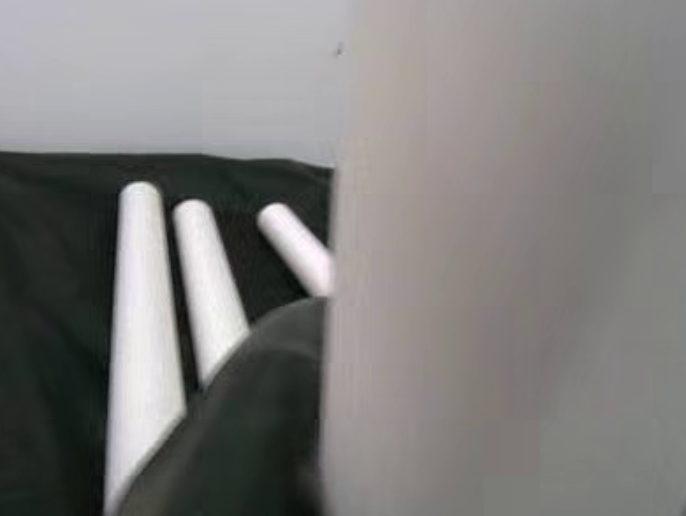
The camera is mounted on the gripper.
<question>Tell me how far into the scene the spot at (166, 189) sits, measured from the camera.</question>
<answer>53.6 cm</answer>
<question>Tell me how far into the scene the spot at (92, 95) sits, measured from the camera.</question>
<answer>52.7 cm</answer>
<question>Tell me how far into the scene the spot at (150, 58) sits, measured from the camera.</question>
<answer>53.4 cm</answer>
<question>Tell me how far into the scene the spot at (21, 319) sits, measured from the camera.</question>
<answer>37.8 cm</answer>
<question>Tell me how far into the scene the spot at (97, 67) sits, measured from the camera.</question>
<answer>51.8 cm</answer>
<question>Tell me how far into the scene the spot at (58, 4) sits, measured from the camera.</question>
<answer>48.2 cm</answer>
